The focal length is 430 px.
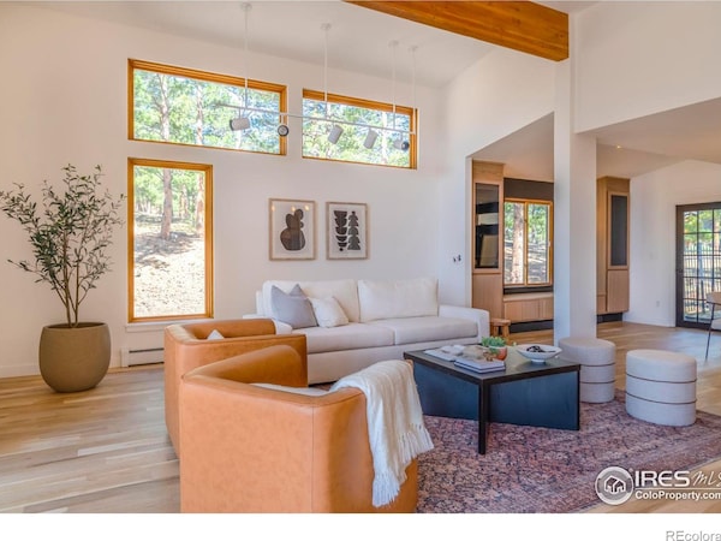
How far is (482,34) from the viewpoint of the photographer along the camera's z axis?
155 inches

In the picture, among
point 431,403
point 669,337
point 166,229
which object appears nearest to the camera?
point 431,403

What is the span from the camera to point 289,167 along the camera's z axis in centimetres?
530

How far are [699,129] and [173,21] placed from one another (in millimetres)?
5334

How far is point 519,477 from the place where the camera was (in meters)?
2.24

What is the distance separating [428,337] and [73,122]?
13.7 ft

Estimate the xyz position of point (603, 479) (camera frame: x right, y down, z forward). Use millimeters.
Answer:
(1257, 1077, 2226)

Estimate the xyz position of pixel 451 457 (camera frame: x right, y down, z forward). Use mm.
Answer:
(524, 1079, 2484)

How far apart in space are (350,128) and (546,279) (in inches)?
159

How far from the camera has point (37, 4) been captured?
4.12 metres

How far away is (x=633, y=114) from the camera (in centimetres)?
389

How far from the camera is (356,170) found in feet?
18.7

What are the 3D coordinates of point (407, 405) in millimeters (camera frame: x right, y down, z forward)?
(191, 544, 1731)

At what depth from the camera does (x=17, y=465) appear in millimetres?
2384

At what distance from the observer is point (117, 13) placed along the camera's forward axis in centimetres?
428

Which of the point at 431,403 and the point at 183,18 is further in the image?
the point at 183,18

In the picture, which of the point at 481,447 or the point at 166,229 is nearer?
the point at 481,447

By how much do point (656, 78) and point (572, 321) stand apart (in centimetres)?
230

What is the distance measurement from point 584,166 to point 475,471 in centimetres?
346

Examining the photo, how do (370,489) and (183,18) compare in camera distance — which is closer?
(370,489)

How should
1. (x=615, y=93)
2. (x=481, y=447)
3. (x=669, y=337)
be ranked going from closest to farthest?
1. (x=481, y=447)
2. (x=615, y=93)
3. (x=669, y=337)

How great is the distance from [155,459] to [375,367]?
5.24 ft

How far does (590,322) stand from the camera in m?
4.49
